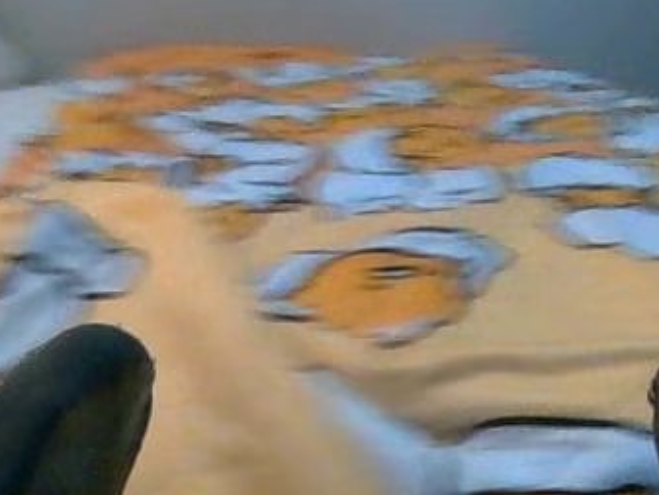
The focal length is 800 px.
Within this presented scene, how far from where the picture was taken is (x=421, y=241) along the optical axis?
0.559 m

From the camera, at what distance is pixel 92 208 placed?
0.494 m

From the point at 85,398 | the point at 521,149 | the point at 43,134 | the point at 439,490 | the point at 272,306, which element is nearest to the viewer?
the point at 85,398

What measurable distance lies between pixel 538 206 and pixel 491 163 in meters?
0.136

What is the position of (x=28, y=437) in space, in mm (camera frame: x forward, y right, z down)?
(71, -27, 17)

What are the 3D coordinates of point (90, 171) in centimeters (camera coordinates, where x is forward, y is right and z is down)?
(80.3, -23.8, -7.4)

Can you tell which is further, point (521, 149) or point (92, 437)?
point (521, 149)

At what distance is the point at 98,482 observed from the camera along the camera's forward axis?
84 millimetres

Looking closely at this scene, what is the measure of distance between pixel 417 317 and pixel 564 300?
3.74 inches

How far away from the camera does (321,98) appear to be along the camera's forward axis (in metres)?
1.102

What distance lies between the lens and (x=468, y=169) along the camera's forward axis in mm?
753

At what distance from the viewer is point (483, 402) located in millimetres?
391

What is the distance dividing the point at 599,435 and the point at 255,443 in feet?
0.532

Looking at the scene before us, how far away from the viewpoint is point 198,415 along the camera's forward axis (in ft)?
1.201

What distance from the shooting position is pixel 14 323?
42.3 cm

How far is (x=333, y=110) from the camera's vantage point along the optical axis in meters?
1.032

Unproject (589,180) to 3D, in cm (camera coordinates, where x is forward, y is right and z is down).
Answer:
(70.3, 22.8, -5.7)

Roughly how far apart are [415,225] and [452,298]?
0.433 ft

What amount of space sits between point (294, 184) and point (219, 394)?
38.4 cm

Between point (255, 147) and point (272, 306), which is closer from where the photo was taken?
point (272, 306)

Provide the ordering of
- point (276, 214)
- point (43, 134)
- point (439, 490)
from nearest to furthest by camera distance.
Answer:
point (439, 490)
point (276, 214)
point (43, 134)

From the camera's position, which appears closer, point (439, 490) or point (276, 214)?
point (439, 490)

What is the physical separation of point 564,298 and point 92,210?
11.51 inches
